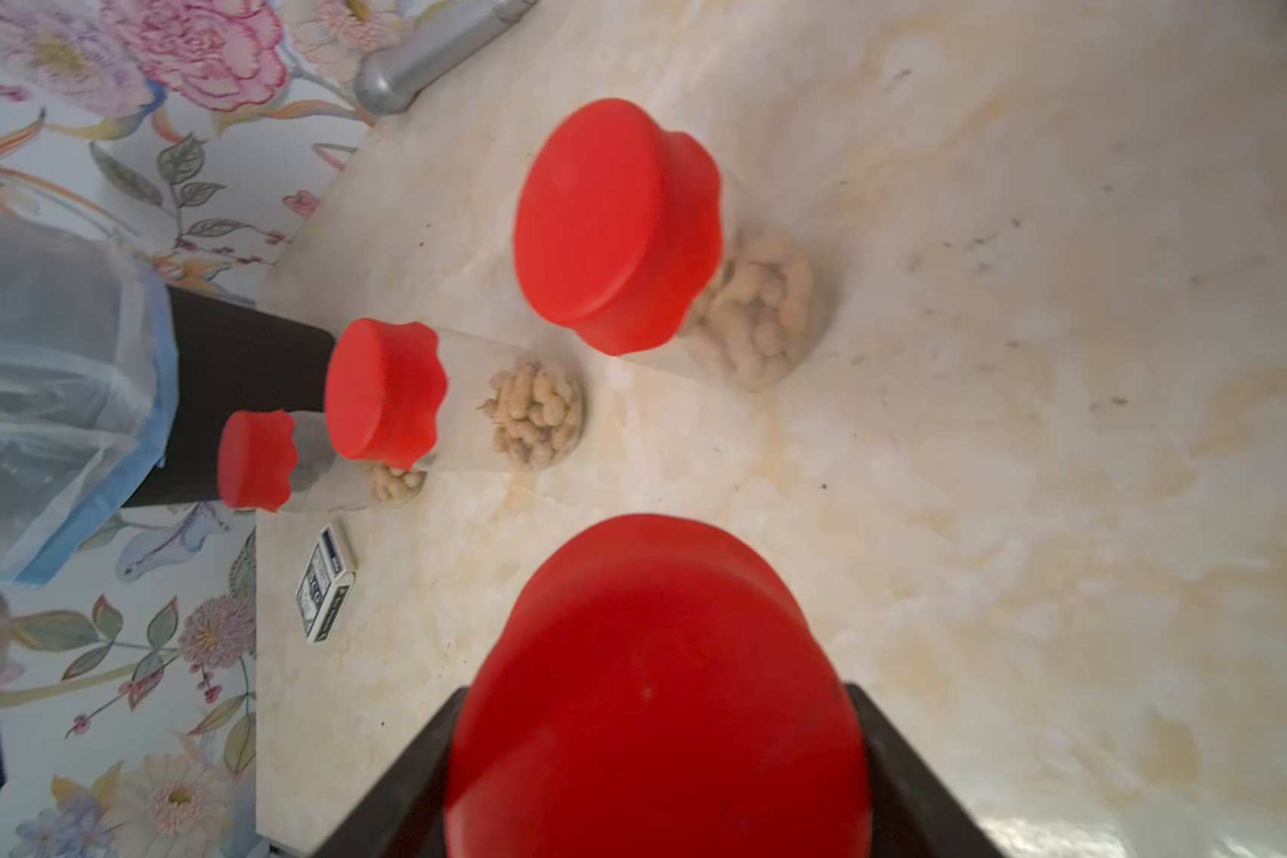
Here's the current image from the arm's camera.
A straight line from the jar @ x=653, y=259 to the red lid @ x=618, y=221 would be 1.5 cm long.
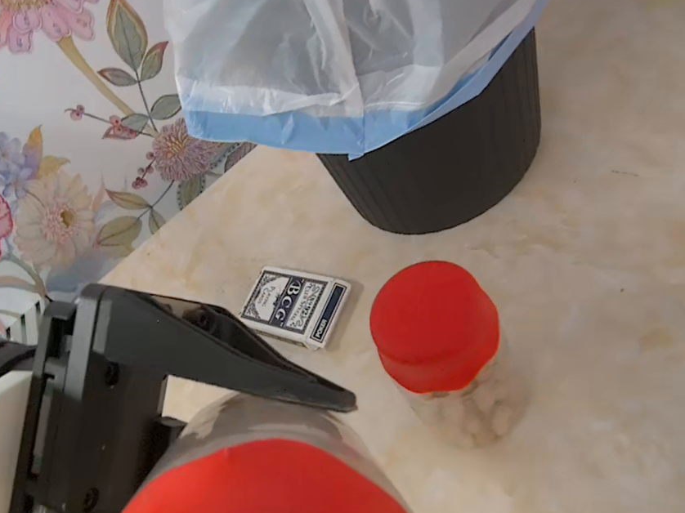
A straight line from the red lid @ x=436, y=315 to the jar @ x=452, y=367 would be 2.8 cm long.
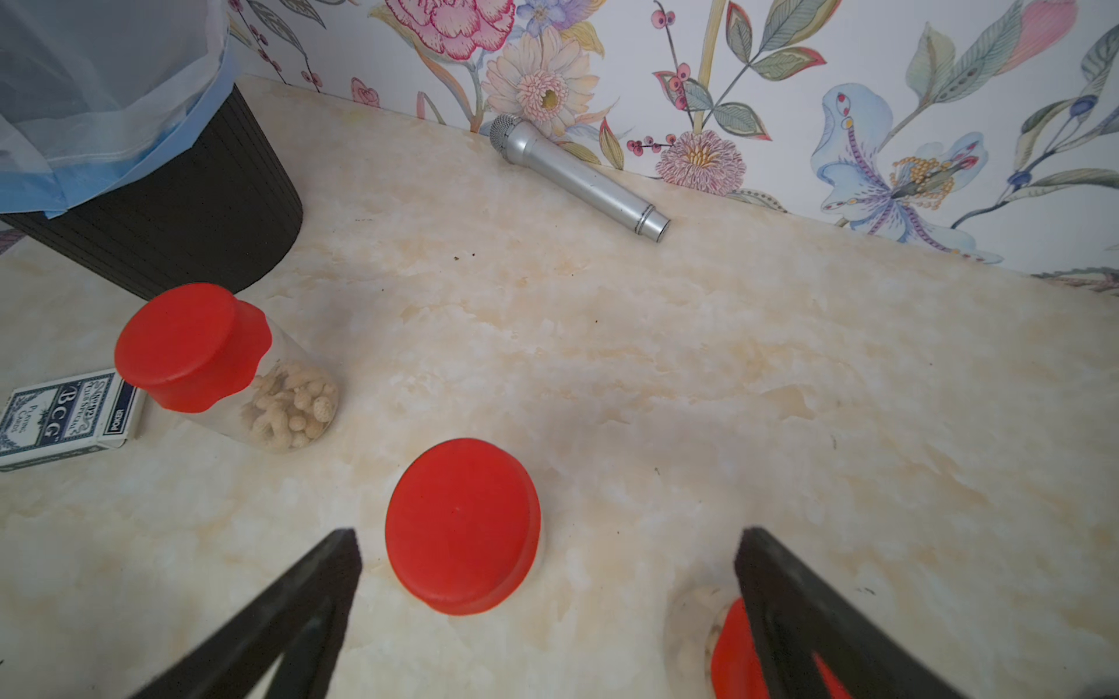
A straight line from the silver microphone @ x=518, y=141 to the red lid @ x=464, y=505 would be 38.2 cm long.
